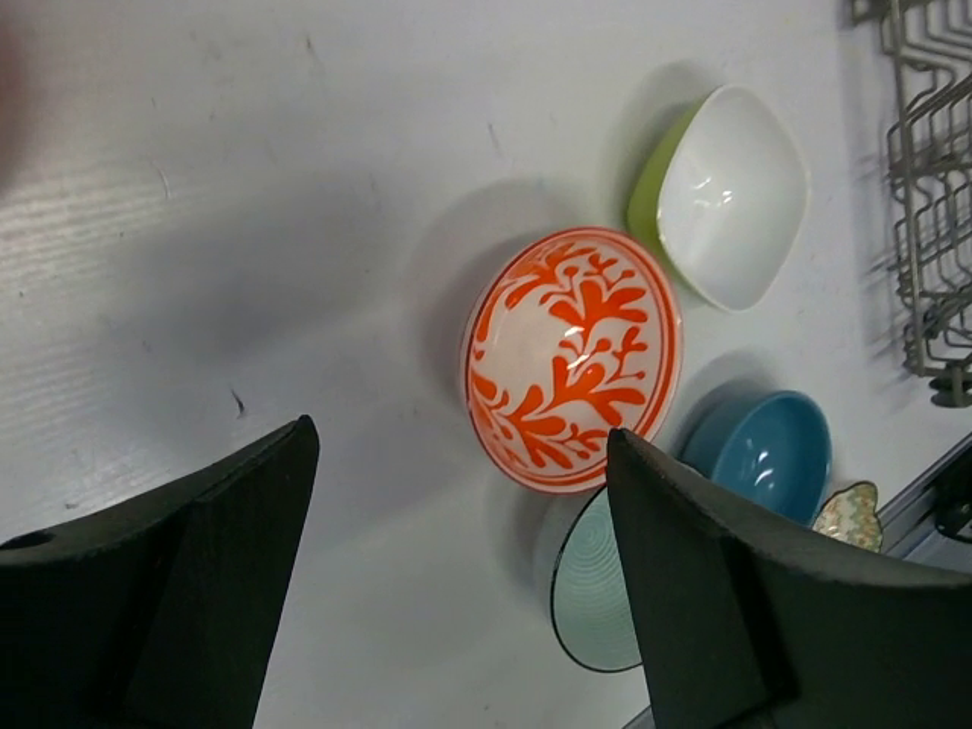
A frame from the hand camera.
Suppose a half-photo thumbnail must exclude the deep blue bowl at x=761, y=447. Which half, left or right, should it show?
left

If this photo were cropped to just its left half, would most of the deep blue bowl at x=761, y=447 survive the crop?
no

